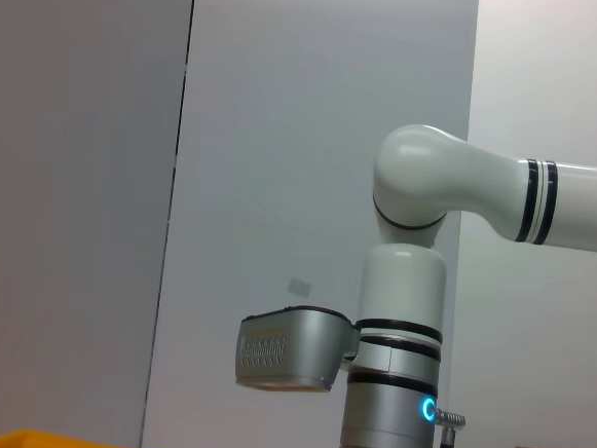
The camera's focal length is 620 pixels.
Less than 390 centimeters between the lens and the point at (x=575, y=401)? yes
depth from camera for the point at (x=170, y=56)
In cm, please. Somewhere near 87 centimeters.
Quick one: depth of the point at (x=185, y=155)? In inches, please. The depth is 36 inches.
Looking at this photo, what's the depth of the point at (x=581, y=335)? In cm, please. The camera is 175 centimeters from the point at (x=581, y=335).
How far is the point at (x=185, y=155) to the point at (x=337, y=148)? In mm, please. Roughly 222 millimeters.
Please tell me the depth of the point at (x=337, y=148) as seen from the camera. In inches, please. Looks like 34 inches.
